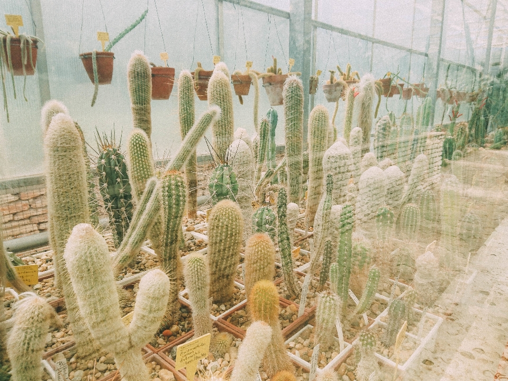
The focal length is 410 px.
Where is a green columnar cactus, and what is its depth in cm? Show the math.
Pixel: (67, 209)
Edge pixels: (59, 114), (82, 355)
Size in the image = sqrt((82 - 59)^2 + (355 - 114)^2) = 242 px
Actual size ≈ 61.8 cm
Distance from the camera = focal length * actual size / size in the image = 410 * 61.8 / 242 = 104.7 cm
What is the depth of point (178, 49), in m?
1.971
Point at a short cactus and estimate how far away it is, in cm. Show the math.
Pixel: (294, 135)
Edge pixels: (293, 75), (296, 202)
Size in the image = sqrt((296 - 293)^2 + (202 - 75)^2) = 127 px
Actual size ≈ 54.6 cm
Distance from the camera = focal length * actual size / size in the image = 410 * 54.6 / 127 = 176.3 cm
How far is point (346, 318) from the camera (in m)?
1.287
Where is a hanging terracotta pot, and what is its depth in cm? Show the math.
Pixel: (100, 66)
Edge pixels: (86, 53), (111, 78)
Size in the image = sqrt((111 - 86)^2 + (78 - 53)^2) = 35 px
Actual size ≈ 12.9 cm
Distance from the camera = focal length * actual size / size in the image = 410 * 12.9 / 35 = 151.1 cm
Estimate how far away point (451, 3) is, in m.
1.507
